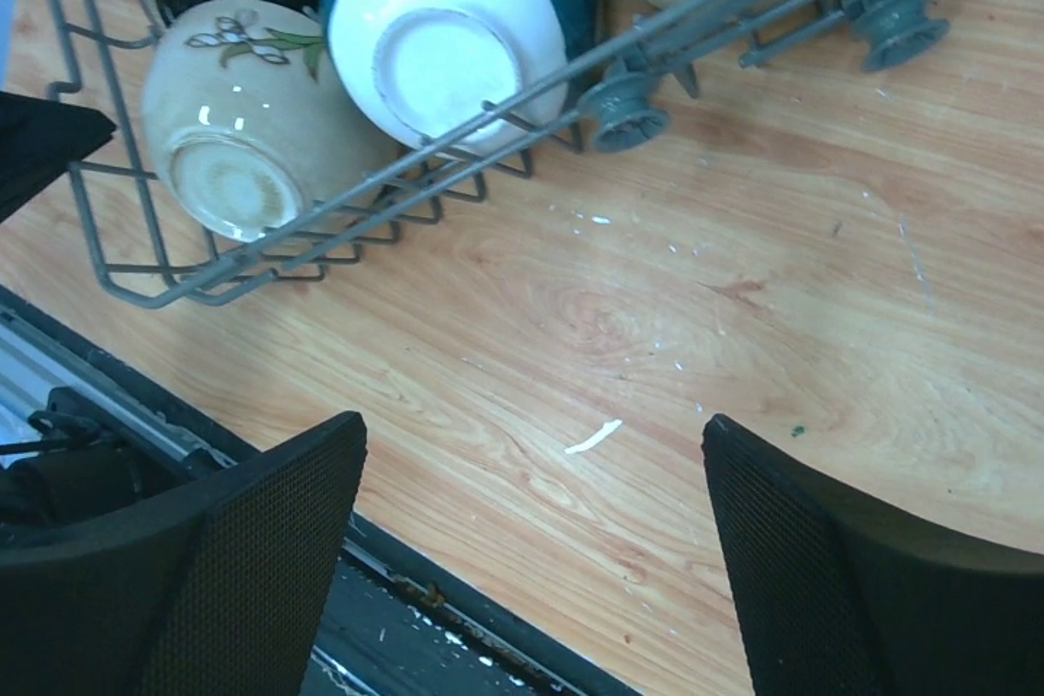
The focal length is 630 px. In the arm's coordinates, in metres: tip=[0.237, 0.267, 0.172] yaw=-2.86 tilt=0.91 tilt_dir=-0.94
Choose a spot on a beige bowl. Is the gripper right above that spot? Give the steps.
Beige bowl: pixel (261, 141)
Spot straight below the gripper: (682, 378)
Offset right in the image ≈ -0.152 m
Offset up in the image ≈ 0.101 m
Image right, in the arm's axes = (cos(yaw), sin(yaw)) = (cos(-2.86), sin(-2.86)) = (-0.961, -0.278)
Image up, in the arm's axes = (-sin(yaw), cos(yaw)) = (0.278, -0.961)
Move = offset right * image right + offset up * image up = -0.152 * (-0.961, -0.278) + 0.101 * (0.278, -0.961) = (0.174, -0.055) m
Target = tip + move = (0.237, 0.267) + (0.174, -0.055) = (0.411, 0.212) m
Length of the move = sqrt(0.174^2 + (-0.055)^2) = 0.182 m
Lined up (within 0.02 m)? 0.182 >= 0.02, so no
